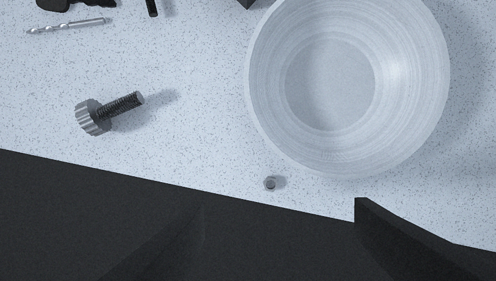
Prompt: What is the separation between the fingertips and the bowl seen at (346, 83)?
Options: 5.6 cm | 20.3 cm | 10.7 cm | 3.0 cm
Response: 10.7 cm

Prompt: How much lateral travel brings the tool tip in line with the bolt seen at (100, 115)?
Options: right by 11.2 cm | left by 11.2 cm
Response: left by 11.2 cm

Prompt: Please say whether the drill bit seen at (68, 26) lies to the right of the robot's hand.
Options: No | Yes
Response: No

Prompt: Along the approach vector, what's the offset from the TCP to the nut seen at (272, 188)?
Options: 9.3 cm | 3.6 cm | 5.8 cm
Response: 5.8 cm

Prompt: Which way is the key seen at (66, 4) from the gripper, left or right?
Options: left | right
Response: left

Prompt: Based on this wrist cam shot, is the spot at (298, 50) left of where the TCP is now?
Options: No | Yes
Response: No

